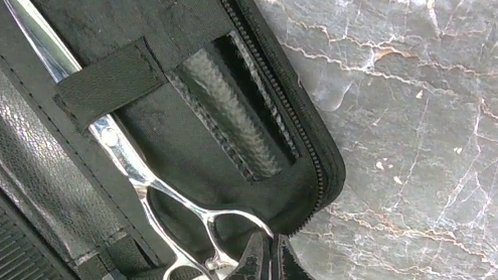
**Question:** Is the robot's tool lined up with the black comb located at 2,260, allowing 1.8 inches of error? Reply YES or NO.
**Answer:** NO

